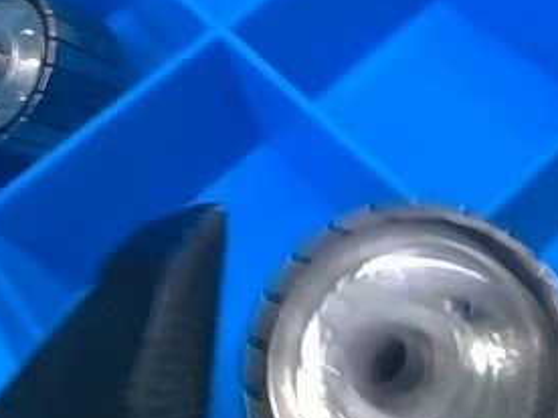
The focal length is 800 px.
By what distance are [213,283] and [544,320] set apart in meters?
0.04

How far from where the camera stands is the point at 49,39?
0.505 ft

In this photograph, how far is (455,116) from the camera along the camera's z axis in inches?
5.97

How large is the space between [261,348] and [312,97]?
3.05 inches

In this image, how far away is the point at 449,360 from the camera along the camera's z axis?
0.303 feet

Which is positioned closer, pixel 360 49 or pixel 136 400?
pixel 136 400

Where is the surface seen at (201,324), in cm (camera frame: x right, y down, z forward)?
(-1.0, 1.5, 10.2)

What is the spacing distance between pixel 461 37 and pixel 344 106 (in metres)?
0.03

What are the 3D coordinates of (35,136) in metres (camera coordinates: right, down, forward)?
(-0.048, -0.014, 0.157)

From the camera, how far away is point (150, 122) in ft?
0.47

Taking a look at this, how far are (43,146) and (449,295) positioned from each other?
95 millimetres

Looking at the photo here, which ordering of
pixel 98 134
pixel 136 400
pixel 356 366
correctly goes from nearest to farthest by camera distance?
pixel 136 400, pixel 356 366, pixel 98 134

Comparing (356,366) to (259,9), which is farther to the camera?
(259,9)

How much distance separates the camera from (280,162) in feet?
0.52

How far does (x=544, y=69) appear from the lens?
0.16 m

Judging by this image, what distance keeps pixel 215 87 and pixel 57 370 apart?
0.258 ft

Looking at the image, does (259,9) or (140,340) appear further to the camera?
(259,9)

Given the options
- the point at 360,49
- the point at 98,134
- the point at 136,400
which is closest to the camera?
the point at 136,400

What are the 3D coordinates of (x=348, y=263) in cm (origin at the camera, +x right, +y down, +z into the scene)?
(0.9, 0.7, 10.0)

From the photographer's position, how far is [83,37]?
0.16m

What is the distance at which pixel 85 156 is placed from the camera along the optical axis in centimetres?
13.9

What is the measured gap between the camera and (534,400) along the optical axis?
88mm
